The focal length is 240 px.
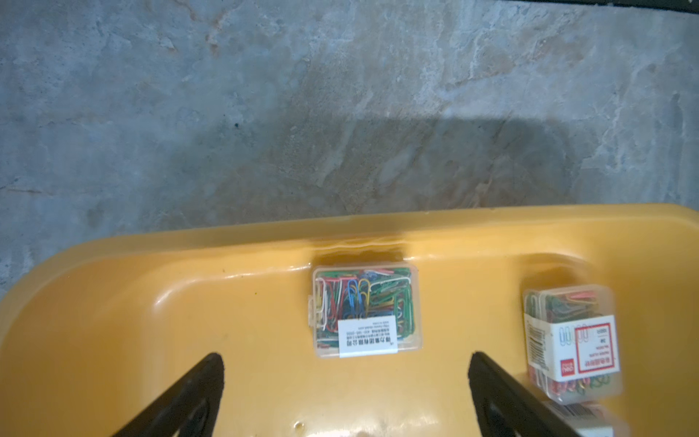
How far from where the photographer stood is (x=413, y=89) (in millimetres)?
185

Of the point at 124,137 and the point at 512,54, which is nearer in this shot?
the point at 124,137

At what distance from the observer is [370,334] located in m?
0.15

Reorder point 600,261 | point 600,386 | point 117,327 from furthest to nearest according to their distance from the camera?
point 600,261 → point 600,386 → point 117,327

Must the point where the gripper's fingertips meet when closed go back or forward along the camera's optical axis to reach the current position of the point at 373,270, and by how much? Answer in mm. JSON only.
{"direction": "forward", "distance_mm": 64}

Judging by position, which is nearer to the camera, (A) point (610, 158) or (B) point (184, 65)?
(B) point (184, 65)

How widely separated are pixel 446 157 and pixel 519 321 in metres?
0.13

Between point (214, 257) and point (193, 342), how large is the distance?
5.5 centimetres

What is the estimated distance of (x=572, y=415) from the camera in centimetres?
16.9

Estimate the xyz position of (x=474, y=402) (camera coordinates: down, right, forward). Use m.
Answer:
(0.062, 0.048, 0.091)

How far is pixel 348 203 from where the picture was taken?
0.18 m

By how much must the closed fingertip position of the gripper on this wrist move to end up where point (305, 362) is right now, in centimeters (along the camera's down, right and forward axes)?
(3.9, -2.7, 7.4)

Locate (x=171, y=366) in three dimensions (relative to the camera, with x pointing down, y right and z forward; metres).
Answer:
(0.087, -0.114, 0.160)

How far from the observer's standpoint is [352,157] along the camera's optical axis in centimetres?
17.8

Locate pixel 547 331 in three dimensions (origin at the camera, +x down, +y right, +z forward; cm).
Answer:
(6.7, 13.6, 16.3)

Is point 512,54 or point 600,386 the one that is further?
point 512,54

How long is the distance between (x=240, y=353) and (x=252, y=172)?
11.5cm

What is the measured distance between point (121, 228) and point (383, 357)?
19.6 cm

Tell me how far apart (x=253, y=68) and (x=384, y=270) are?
0.530 feet

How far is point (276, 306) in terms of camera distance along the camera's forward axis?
169mm

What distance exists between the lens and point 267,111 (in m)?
0.17

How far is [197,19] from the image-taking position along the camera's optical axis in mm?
173

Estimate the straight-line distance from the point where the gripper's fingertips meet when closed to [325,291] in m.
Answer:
0.06

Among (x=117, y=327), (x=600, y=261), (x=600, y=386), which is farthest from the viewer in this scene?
(x=600, y=261)

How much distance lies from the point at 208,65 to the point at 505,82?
0.22m

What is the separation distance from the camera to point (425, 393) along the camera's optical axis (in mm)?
176

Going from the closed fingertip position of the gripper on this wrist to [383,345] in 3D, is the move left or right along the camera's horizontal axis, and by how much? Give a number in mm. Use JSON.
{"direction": "right", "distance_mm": 24}
